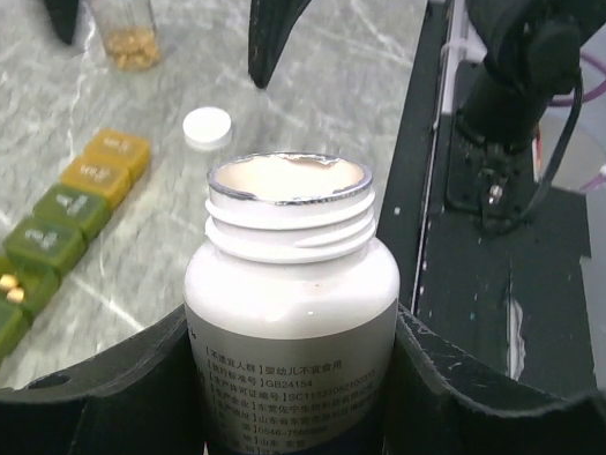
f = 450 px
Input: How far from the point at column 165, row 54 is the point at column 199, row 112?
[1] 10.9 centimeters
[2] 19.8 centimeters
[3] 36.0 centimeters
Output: 1
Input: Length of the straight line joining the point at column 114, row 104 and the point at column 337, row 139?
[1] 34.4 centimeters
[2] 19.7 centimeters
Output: 2
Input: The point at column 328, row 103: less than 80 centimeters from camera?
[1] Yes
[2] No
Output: 1
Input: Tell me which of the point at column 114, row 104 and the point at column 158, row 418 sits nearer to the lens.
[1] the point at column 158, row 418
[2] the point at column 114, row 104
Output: 1
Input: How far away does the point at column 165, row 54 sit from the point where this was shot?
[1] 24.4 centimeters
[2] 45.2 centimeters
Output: 2
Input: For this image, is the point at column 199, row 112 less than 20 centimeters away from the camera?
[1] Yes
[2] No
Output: 2
